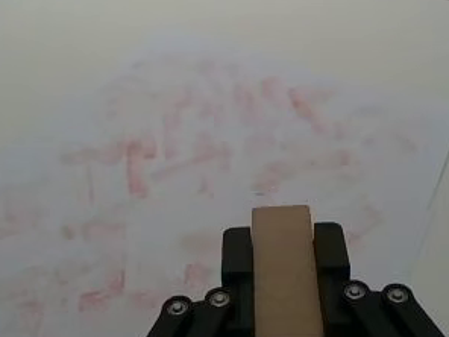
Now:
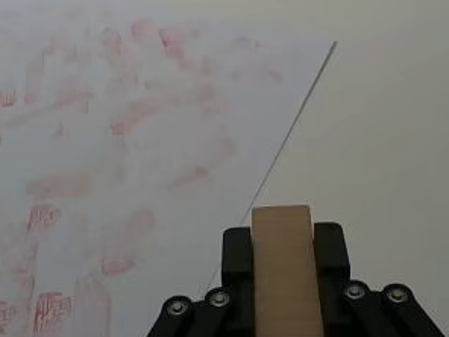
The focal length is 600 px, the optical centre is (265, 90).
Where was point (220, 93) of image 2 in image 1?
[356, 159]
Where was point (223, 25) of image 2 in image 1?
[350, 89]
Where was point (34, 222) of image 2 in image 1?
[189, 279]
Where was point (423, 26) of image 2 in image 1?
out of view
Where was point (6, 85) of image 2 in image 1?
[146, 137]
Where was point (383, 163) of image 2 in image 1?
out of view
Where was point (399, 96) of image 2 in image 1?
out of view
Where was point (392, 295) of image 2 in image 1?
on the gripper
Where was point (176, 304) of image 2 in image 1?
on the gripper
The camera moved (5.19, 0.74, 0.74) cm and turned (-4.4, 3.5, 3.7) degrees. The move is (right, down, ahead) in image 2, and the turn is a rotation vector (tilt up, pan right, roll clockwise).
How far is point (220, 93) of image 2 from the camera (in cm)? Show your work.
Match in image 1: (356, 159)
Lens distortion: small
Without the rotation = (356, 159) rotated by (4.4, -3.5, -3.7) degrees = (321, 108)
Parallax in x = 321 - 220 = 101 px
Pixels from centre = 321 - 265 = 56 px
Depth = (focal length · move right - pixels from centre · move ahead) / parallax = (600 · 5.19 - 56 · 0.74) / 101 = (3114 - 41.44) / 101 = 3072.56 / 101 = 30.4 cm
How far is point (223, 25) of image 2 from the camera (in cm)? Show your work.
Match in image 1: (350, 89)
Lens distortion: small
Without the rotation = (350, 89) rotated by (4.4, -3.5, -3.7) degrees = (311, 39)
Parallax in x = 311 - 223 = 88 px
Pixels from centre = 311 - 265 = 46 px
Depth = (focal length · move right - pixels from centre · move ahead) / parallax = (600 · 5.19 - 46 · 0.74) / 88 = (3114 - 34.04) / 88 = 3079.96 / 88 = 35.0 cm
